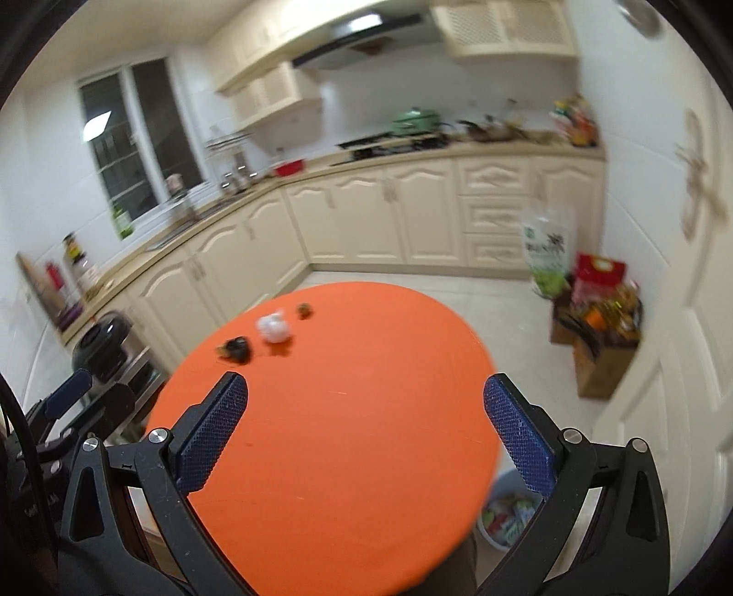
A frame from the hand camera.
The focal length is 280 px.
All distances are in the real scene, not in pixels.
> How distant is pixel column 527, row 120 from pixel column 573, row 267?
Around 0.97 m, point to point.
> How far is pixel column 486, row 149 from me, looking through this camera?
Looks like 1.17 m.
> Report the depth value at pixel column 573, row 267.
Around 1.19 m.
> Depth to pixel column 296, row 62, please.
Maybe 1.36 m.
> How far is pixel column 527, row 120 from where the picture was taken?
About 1.31 m.
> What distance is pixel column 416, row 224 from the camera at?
The camera is 1.61 m from pixel column 416, row 224.
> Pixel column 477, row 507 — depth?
I'd say 0.19 m.
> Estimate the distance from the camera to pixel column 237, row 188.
That's 2.06 m.
